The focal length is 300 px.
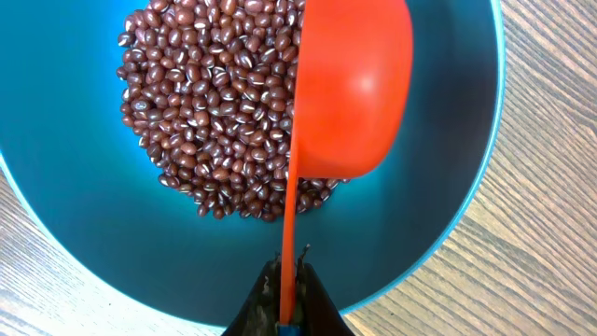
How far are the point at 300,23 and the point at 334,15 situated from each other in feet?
0.170

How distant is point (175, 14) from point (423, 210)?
133 mm

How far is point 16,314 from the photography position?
0.793 feet

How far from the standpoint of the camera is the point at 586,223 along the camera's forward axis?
7.87 inches

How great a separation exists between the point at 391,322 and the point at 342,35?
21.4cm

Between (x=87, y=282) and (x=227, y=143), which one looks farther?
(x=87, y=282)

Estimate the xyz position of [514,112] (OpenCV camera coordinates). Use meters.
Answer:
(0.137, -0.034, 0.188)

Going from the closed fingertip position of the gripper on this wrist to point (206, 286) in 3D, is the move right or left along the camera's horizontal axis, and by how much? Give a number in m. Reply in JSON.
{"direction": "left", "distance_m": 0.038}

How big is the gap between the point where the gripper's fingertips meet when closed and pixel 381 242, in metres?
0.044

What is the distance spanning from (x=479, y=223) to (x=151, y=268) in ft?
0.660

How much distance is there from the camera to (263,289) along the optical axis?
0.237 ft

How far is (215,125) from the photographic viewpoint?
0.142m

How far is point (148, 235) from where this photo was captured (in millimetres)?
136

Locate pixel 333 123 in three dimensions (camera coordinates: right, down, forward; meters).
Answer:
(0.011, -0.012, 0.088)

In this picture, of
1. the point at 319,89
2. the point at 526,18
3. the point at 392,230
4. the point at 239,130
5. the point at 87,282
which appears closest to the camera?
the point at 319,89

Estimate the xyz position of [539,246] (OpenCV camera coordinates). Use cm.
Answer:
(16.7, 5.5, 20.5)

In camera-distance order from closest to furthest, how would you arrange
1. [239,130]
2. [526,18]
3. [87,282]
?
1. [239,130]
2. [526,18]
3. [87,282]

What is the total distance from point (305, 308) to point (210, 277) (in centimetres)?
8.0

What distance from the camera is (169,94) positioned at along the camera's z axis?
5.58 inches

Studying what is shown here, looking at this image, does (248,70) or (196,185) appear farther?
(196,185)

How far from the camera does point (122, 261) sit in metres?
0.121

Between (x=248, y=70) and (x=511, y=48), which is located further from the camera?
(x=511, y=48)

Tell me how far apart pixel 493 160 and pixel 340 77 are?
0.161 meters

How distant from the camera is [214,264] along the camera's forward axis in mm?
139

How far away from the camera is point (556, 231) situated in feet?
0.663

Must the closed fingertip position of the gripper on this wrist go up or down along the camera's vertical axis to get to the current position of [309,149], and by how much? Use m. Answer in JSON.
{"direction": "up", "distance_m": 0.040}

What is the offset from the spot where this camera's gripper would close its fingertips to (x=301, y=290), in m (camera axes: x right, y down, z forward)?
(0.002, -0.005, -0.022)
